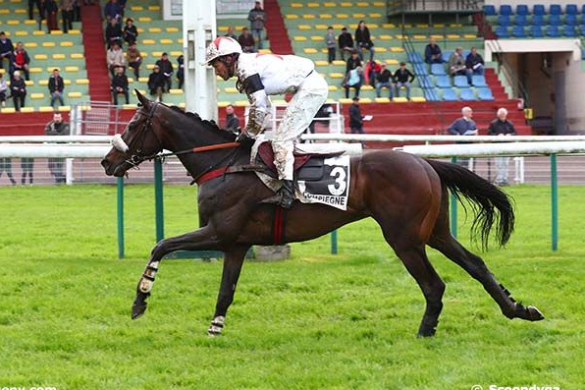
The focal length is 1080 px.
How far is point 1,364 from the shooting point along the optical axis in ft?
22.4

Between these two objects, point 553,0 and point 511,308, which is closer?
point 511,308

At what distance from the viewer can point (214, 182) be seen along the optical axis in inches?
311

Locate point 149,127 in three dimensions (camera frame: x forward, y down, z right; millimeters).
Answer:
(8177, -513, -1081)

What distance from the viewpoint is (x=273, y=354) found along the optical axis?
280 inches

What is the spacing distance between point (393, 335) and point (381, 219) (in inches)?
32.6

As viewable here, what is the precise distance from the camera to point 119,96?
29018 millimetres

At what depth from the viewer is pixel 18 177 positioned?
16.3 meters

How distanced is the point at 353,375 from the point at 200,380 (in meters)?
0.92

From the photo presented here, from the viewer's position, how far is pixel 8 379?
6.41 metres

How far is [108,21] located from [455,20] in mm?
11532

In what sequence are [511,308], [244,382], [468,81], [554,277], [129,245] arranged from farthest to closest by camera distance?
1. [468,81]
2. [129,245]
3. [554,277]
4. [511,308]
5. [244,382]

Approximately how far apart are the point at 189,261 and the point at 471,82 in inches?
900

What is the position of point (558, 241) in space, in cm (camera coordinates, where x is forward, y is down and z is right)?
(1180, 51, 291)

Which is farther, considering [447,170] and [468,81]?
[468,81]

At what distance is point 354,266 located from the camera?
400 inches

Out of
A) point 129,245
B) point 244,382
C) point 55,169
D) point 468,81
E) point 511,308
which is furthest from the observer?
point 468,81

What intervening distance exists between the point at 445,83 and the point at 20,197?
18.3 meters

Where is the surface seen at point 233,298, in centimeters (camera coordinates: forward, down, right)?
(798, 76, -44)

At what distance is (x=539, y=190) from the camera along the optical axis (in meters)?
17.0

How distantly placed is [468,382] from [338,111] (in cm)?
1876

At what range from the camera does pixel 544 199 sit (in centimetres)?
1672
